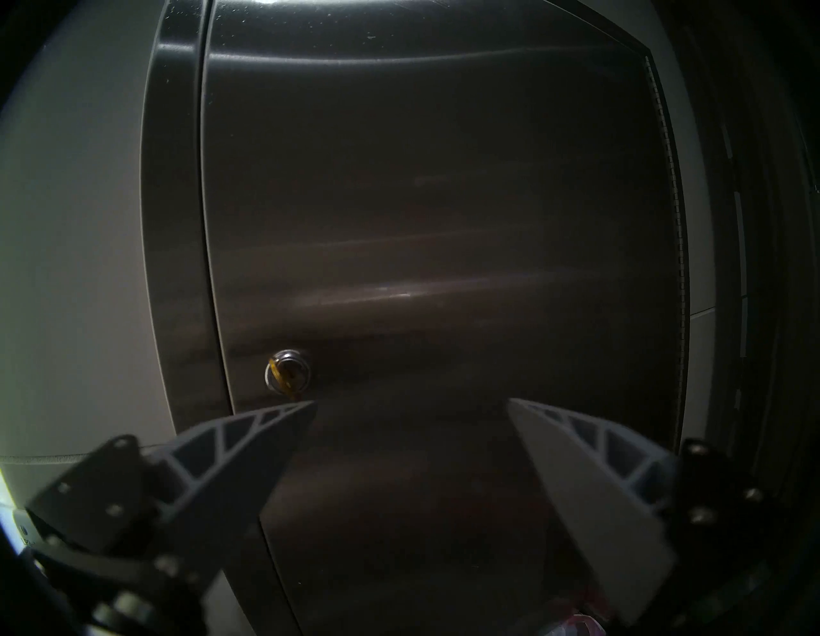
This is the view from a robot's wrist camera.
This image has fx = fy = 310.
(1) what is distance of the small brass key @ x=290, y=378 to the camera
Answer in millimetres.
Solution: 135
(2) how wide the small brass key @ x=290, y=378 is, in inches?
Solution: 0.8
